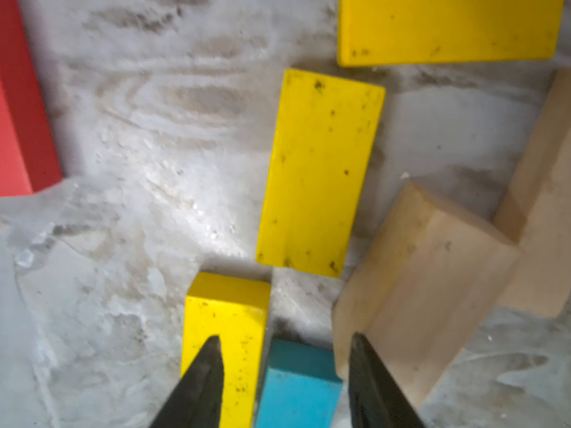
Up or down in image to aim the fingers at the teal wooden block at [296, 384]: down
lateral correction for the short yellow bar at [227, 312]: left
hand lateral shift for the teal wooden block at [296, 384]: right 0.3 cm
